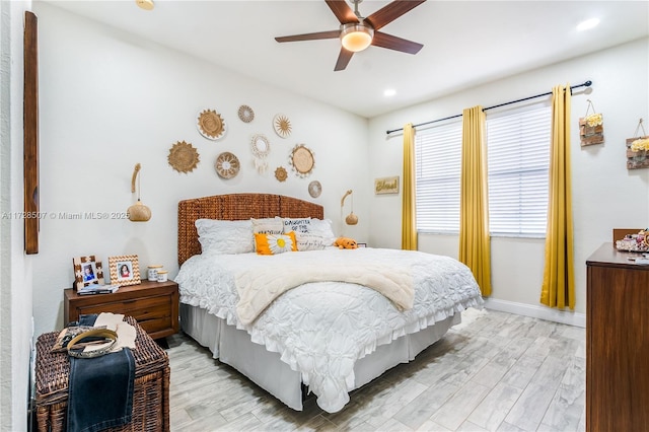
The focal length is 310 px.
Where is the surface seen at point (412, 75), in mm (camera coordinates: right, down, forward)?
(1069, -1712, 3740)

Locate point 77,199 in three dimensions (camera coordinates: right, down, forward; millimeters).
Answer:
(-2094, -142, 2602)

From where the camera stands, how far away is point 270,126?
4.02m

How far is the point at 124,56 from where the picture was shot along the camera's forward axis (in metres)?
2.87

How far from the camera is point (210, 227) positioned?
10.3 ft

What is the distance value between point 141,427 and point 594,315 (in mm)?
2010

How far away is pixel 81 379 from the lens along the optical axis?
127 cm

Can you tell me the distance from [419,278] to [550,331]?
197 centimetres

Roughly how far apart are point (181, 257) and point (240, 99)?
1.97 meters

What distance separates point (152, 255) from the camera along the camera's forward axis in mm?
3014

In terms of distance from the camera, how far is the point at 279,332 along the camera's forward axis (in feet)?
5.79

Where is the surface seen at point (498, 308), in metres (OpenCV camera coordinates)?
(2.18, 1.16, 3.84)

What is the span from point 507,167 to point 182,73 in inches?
155

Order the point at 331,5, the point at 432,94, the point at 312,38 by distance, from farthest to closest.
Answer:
the point at 432,94, the point at 312,38, the point at 331,5

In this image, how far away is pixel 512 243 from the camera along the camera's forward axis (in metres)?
3.75

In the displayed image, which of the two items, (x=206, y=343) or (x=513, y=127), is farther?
(x=513, y=127)

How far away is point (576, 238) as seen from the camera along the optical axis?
3.31 metres

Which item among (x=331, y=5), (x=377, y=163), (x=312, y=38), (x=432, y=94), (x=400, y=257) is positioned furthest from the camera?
(x=377, y=163)

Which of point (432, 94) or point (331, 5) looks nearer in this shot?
point (331, 5)

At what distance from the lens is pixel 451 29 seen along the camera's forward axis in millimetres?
2811

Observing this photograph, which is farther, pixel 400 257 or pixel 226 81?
pixel 226 81

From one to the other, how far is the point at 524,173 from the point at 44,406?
447cm

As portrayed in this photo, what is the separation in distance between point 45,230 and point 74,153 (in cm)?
67
